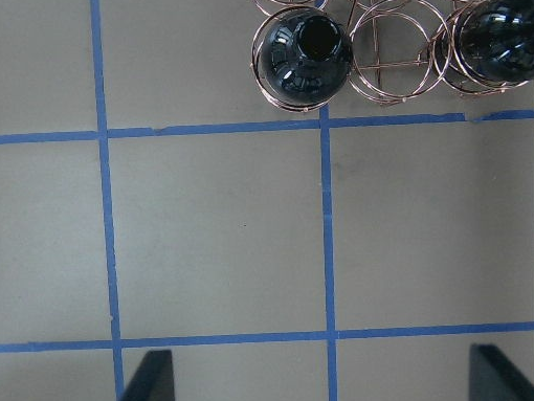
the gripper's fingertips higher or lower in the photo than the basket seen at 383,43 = lower
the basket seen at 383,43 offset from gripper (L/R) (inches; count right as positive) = +3.8
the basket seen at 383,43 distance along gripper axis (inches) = 14.9
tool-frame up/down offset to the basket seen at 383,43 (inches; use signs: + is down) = -6.7
